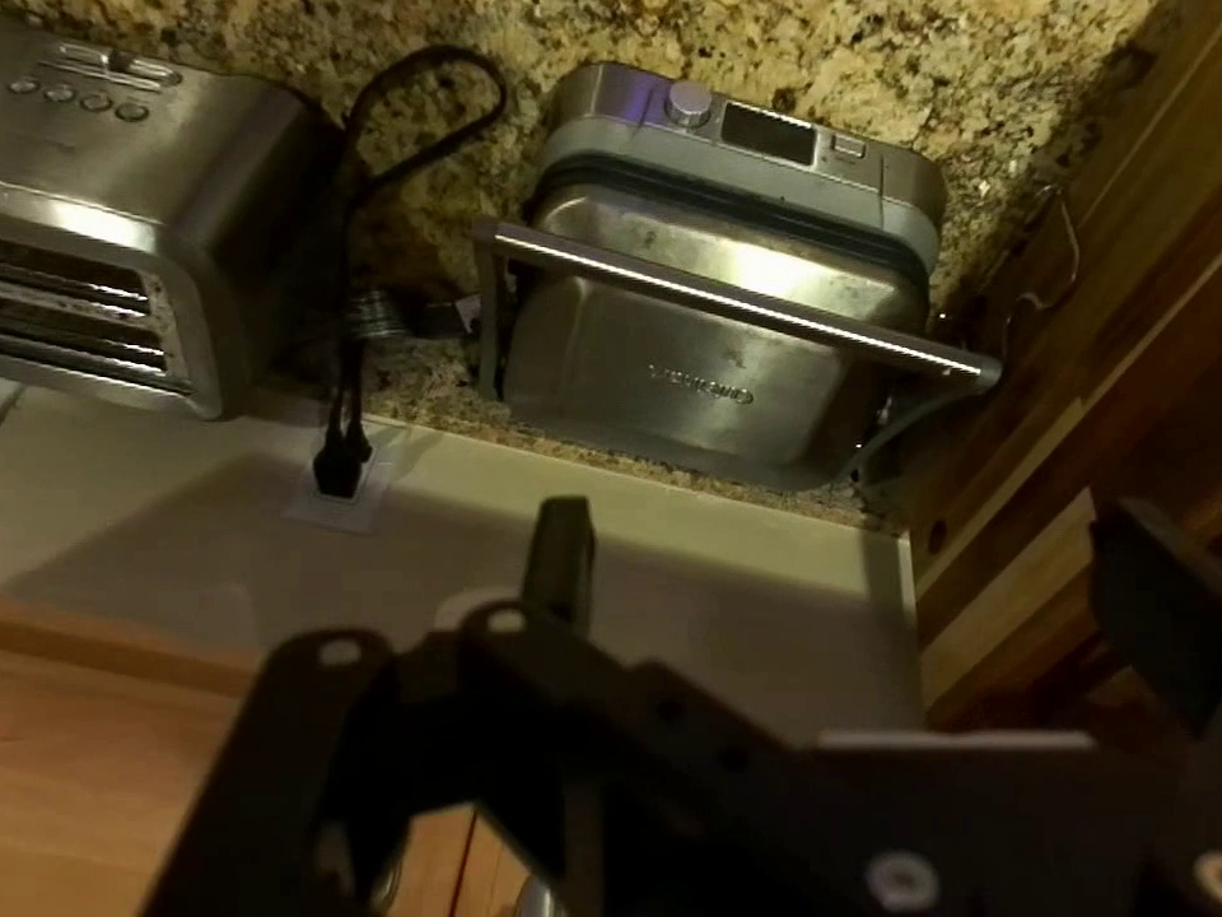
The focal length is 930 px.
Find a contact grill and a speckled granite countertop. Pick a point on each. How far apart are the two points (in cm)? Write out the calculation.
Contact grill: pixel (704, 371), depth ≈ 67.0 cm
Speckled granite countertop: pixel (999, 77), depth ≈ 64.4 cm
Difference in the image plane ≈ 28.5 cm
Depth difference = 67.0 - 64.4 = 2.6 cm
Total distance = sqrt(difference in the image plane^2 + depth difference^2) = sqrt(28.5^2 + 2.6^2) = 28.6 cm
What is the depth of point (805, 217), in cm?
64.3
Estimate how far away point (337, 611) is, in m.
0.703
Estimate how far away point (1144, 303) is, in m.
0.553
